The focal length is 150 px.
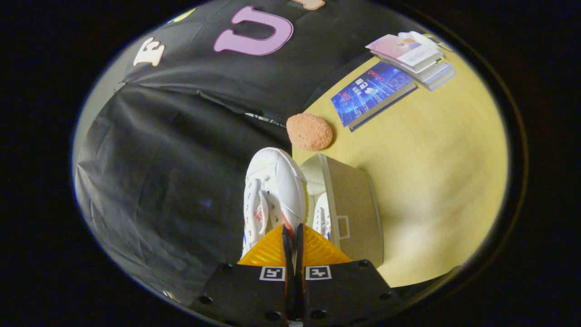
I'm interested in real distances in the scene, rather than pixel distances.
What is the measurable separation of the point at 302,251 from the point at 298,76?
0.75 meters

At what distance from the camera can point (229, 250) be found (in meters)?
0.45

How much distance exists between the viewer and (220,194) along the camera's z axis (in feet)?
1.74

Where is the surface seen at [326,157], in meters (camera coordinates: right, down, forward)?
(0.050, -0.021, 0.225)

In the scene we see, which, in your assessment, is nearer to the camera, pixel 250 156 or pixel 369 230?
pixel 369 230

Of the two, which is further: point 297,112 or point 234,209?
point 297,112

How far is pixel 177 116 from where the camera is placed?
52.2 cm

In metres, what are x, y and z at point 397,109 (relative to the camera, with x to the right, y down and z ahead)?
(0.263, -0.176, 0.281)

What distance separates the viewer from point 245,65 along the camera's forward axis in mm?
498

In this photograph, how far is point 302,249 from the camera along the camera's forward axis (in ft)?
0.31

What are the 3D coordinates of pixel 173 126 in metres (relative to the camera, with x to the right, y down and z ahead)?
(-0.566, -0.229, 0.499)

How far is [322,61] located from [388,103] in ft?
1.36

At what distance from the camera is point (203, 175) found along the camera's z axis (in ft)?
1.70

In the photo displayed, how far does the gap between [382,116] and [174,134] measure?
797 millimetres

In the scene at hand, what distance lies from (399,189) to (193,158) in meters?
0.70

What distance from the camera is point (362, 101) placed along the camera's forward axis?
1.127 feet

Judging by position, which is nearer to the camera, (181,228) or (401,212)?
(401,212)

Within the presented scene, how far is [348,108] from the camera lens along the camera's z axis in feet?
1.26

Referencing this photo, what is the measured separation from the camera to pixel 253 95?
66.0 cm

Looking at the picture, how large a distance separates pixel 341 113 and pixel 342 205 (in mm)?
338

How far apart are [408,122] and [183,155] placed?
0.77m

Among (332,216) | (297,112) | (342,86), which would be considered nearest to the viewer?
(332,216)

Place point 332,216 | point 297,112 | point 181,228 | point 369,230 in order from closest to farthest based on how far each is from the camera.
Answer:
1. point 332,216
2. point 369,230
3. point 181,228
4. point 297,112
